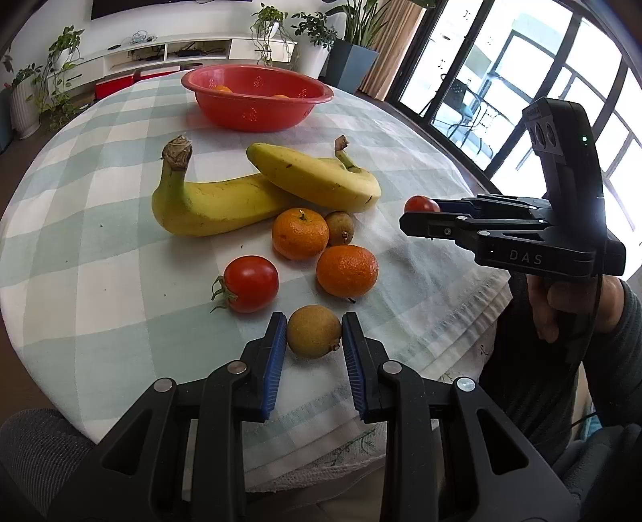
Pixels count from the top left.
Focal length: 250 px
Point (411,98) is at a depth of 219.3 centimetres.
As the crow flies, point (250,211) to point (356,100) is 47.0 centimetres.
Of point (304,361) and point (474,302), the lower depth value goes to point (304,361).
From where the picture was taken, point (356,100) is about 47.1 centimetres away.
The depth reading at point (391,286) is 18.0 centimetres.
